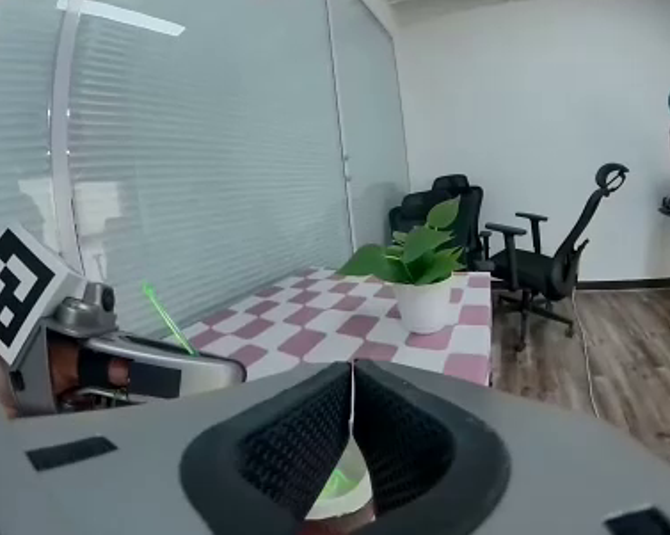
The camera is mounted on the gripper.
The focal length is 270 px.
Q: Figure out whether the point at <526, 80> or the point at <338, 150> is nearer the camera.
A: point at <338, 150>
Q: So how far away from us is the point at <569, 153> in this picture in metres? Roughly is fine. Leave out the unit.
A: 1.5
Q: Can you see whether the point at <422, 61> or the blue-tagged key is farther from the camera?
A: No blue-tagged key in this image
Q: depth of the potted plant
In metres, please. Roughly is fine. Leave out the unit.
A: 0.4
